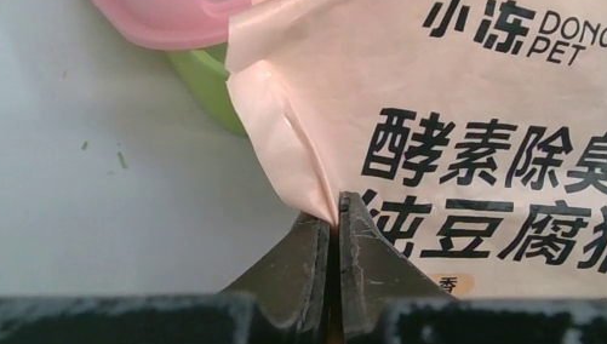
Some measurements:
Between point [304, 307] and point [160, 122], the one more in the foreground is point [304, 307].
Of the two, point [162, 142] and point [344, 30], the farther is point [162, 142].
From the look of it, point [4, 102] is three hundred eighty-four millimetres from the camera.
The camera sees point [267, 22] at a depth of one hundred thirteen millimetres.
Point [175, 187] appears at a camera distance of three hundred sixty-six millimetres.
